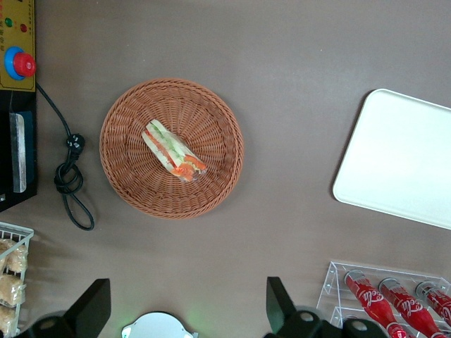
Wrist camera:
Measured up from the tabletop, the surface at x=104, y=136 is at 5.6 cm.
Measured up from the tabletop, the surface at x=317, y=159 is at 0.0 cm.
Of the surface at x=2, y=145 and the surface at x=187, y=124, the surface at x=187, y=124 is lower.
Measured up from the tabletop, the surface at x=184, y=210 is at 4.9 cm.
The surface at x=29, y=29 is 4.4 cm above the tabletop.
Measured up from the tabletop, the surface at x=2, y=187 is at 13.3 cm.
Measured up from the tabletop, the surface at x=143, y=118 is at 2.0 cm.
